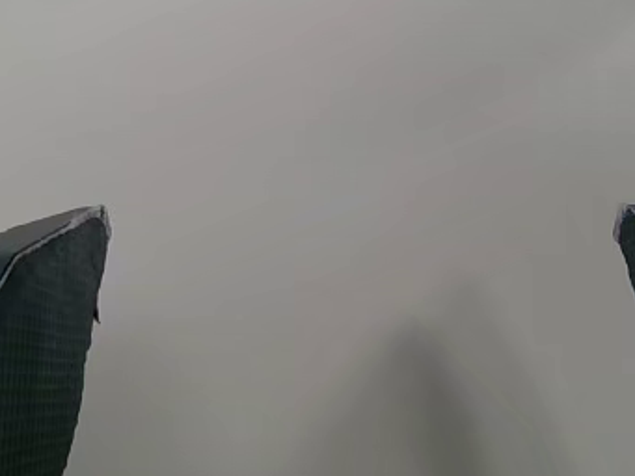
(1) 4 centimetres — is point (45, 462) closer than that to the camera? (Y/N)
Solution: N
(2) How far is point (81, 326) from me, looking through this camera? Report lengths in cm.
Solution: The depth is 9.1 centimetres.
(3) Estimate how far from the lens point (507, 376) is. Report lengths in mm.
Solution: I'd say 127 millimetres.
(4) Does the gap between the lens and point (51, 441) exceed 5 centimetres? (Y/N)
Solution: Y
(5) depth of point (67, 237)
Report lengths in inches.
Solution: Roughly 3.5 inches.
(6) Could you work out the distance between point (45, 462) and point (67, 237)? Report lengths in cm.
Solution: Estimated: 2.5 centimetres.
